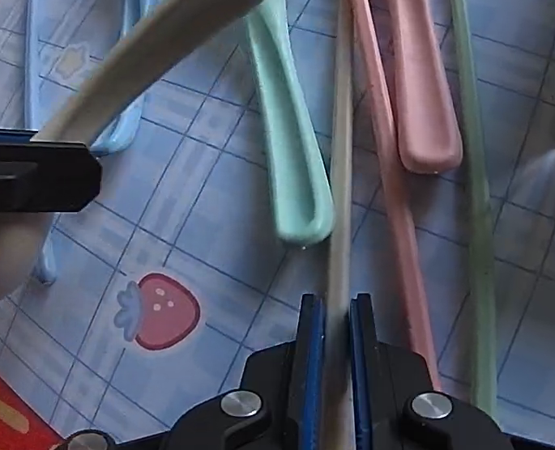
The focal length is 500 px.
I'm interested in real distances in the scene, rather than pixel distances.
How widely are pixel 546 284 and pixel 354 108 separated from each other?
7.7cm

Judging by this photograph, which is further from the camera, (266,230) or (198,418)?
(266,230)

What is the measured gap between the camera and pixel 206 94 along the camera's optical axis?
16.7cm

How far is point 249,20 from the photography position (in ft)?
0.54

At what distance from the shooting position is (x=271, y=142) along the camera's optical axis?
145 mm

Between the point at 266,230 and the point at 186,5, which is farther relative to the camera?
the point at 266,230

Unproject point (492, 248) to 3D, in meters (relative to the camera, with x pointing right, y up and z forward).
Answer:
(0.056, -0.007, 0.123)

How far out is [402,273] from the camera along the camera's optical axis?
12.5 centimetres

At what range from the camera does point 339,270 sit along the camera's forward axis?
0.14 metres

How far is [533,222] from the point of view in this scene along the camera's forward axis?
12.3cm

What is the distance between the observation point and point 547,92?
0.428 ft

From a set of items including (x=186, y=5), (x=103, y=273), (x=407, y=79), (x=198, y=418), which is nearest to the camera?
(x=198, y=418)

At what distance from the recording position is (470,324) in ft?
0.40

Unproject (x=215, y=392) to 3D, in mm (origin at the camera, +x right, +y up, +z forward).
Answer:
(-19, -49, 139)

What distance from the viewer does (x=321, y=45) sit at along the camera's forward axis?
158mm

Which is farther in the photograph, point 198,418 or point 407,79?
point 407,79

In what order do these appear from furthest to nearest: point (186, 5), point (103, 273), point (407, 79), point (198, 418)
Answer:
point (103, 273) → point (407, 79) → point (186, 5) → point (198, 418)

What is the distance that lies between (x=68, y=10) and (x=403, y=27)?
160mm

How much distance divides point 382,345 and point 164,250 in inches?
3.23

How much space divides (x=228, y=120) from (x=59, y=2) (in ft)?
0.42

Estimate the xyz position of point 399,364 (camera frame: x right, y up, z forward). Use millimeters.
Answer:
(24, -28, 95)

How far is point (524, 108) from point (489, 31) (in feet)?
0.10
